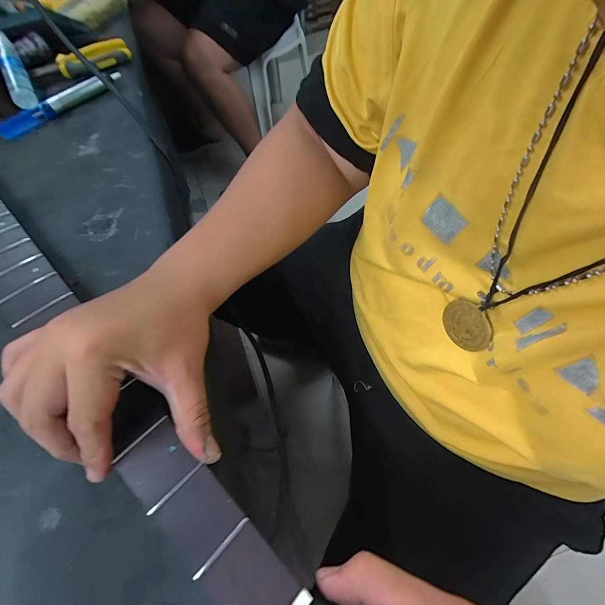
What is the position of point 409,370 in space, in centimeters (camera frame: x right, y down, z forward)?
(10.8, 6.8, 32.0)

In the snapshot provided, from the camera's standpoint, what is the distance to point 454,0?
0.180 meters

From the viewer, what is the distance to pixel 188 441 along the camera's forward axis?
0.210 meters

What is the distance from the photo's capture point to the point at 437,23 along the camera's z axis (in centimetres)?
19.5

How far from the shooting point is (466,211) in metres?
0.219

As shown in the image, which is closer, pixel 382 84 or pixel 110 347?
pixel 110 347

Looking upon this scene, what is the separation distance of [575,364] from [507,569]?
0.300 meters

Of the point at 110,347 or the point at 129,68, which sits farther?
the point at 129,68

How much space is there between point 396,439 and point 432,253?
0.265 meters

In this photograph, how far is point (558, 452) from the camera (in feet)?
0.742

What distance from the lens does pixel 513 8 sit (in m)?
0.161

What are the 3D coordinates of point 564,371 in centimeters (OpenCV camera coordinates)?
(16.2, 4.3, 19.5)

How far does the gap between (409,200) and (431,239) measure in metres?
0.037

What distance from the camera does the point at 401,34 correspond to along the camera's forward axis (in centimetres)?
21.8

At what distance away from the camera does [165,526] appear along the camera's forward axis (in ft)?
0.690

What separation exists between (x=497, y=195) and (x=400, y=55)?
4.87 inches

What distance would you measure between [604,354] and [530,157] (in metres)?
0.115

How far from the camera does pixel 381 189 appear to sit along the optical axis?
0.285 m

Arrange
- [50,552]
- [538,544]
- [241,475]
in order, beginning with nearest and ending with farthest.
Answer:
[50,552] < [538,544] < [241,475]

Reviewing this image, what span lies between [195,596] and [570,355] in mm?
269

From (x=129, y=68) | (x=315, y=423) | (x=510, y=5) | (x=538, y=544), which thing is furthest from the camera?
(x=315, y=423)

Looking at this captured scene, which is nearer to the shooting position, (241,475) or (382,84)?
(382,84)

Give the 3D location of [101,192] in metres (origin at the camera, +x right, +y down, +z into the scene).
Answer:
(-0.234, -0.128, 0.369)
